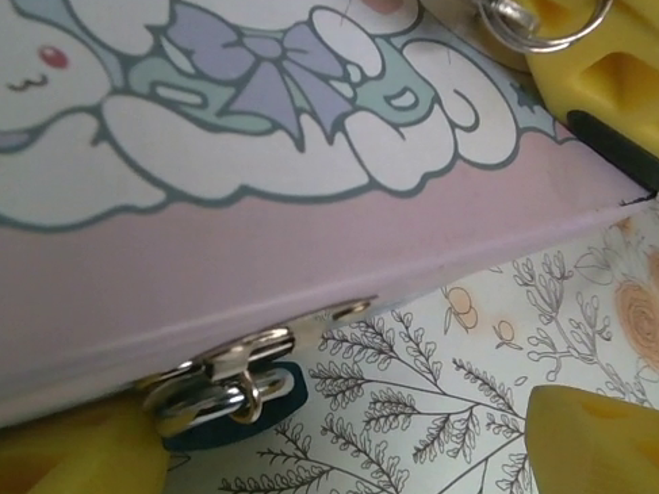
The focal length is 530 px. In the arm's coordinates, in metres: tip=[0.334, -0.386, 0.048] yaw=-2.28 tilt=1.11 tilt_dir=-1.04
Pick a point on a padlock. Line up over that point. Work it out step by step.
Padlock: pixel (232, 391)
Going straight down, the gripper lands at: (273, 437)
Gap right in the image ≈ -0.025 m
Gap up in the image ≈ -0.002 m
Image right, in the arm's axes = (cos(yaw), sin(yaw)) = (cos(-2.28), sin(-2.28)) = (-0.651, -0.759)
Image up, in the arm's axes = (-sin(yaw), cos(yaw)) = (0.759, -0.651)
Move = gap right × image right + gap up × image up = -0.025 × (-0.651, -0.759) + (-0.002) × (0.759, -0.651) = (0.015, 0.020) m
Target = tip + move = (0.334, -0.386) + (0.015, 0.020) = (0.349, -0.366) m
Distance to move = √(0.015² + 0.020²) = 0.025 m
Lined up before moving (within 0.02 m)? 0.025 ≥ 0.02, so no
